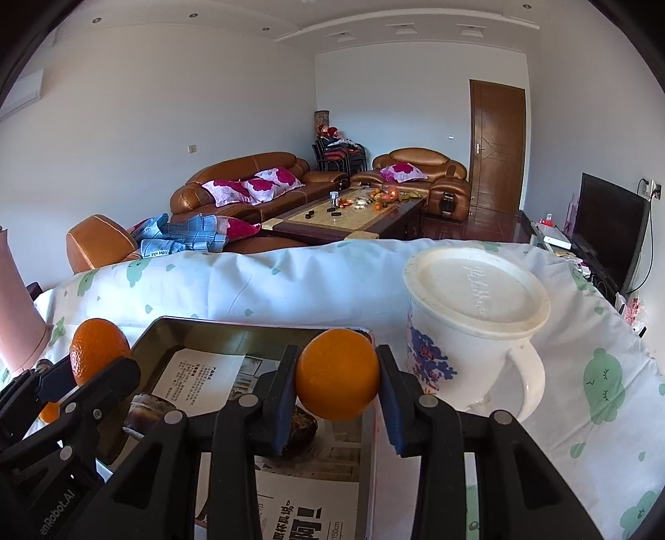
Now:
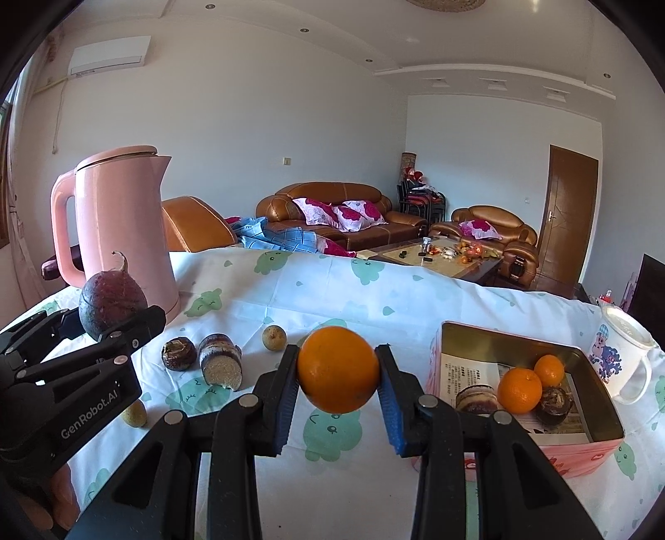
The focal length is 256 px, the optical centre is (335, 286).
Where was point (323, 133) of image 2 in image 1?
[225, 110]
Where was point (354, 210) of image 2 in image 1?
[266, 180]
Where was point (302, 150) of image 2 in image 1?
[206, 133]
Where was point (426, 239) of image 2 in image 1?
[334, 194]
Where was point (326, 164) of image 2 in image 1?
[234, 141]
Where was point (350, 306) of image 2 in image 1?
[125, 311]
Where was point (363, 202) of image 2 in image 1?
[275, 170]
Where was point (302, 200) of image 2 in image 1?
[210, 184]
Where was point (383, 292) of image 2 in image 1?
[144, 290]
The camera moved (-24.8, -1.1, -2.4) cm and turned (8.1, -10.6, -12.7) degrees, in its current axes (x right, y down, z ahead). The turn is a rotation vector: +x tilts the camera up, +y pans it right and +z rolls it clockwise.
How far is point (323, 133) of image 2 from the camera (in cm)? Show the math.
Match in image 1: (225, 110)
Lens distortion: too large to triangulate
Estimated depth ~ 286.6 cm
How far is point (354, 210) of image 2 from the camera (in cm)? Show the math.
Match in image 1: (266, 180)
Lens distortion: too large to triangulate
Estimated depth ~ 281.5 cm
